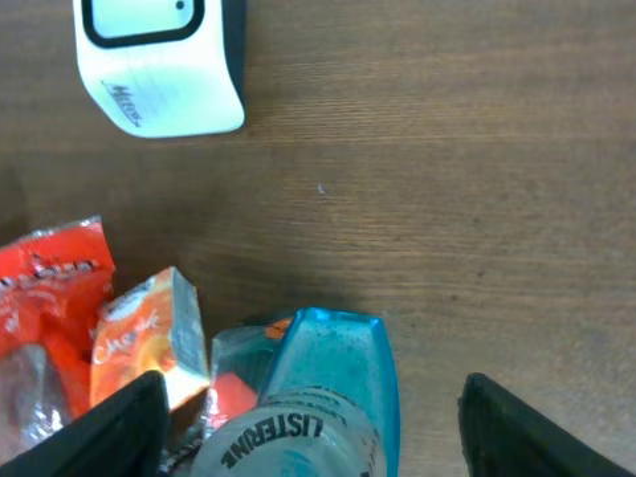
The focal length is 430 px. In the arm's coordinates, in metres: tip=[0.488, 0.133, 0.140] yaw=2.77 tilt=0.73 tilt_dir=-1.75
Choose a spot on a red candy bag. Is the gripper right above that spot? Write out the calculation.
Red candy bag: at (52, 277)
Spot straight below the gripper: (310, 395)
Offset right in the image ≈ -0.160 m
Offset up in the image ≈ 0.049 m
Image right, in the arm's axes = (cos(yaw), sin(yaw)) = (cos(2.77), sin(2.77)) = (-0.932, 0.363)
Image up, in the arm's axes = (-sin(yaw), cos(yaw)) = (-0.363, -0.932)
Move = offset right · image right + offset up · image up = -0.160 · (-0.932, 0.363) + 0.049 · (-0.363, -0.932) = (0.131, -0.104) m
Goal = tip + move = (0.488, 0.133) + (0.131, -0.104) = (0.619, 0.029) m
Length of the move = √(0.131² + (-0.104)²) = 0.167 m
Lined up (within 0.02 m)? 0.167 ≥ 0.02, so no
